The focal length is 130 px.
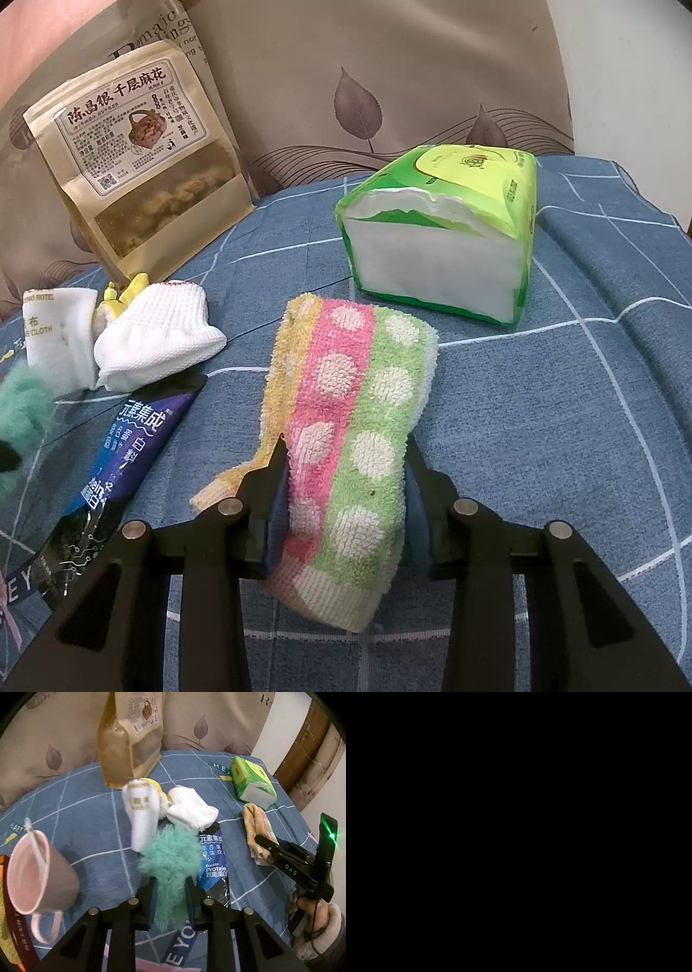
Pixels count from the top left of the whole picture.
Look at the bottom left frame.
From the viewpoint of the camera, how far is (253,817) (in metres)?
0.21

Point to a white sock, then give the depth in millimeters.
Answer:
(190, 812), 175 millimeters

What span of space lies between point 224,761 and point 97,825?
404mm

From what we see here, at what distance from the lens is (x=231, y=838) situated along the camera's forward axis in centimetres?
20.9

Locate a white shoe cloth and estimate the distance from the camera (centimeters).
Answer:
[141,812], 13.1 centimeters

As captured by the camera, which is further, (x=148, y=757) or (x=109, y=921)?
(x=148, y=757)

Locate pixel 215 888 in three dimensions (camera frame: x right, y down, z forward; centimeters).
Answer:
(5.7, 6.1, 15.3)

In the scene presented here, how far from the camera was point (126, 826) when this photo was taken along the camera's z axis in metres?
0.20

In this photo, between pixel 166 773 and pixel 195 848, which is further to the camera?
pixel 166 773

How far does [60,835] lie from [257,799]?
401 millimetres

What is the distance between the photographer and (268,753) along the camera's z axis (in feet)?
1.39

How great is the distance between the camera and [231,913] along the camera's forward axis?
65 millimetres

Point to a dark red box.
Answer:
[8,917]

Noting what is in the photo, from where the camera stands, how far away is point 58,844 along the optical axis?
0.16 m

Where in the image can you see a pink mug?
[37, 872]

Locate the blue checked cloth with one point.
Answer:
(86, 821)

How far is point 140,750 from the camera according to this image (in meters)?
0.19

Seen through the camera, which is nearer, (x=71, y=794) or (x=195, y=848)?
(x=195, y=848)

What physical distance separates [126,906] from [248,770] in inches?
12.79

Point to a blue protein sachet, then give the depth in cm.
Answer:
[214,862], 17.0 cm

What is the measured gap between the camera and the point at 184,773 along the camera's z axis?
27.9 centimetres

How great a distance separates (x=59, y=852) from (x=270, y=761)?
92.0 cm

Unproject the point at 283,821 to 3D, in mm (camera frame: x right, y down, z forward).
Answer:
(305, -52, 261)
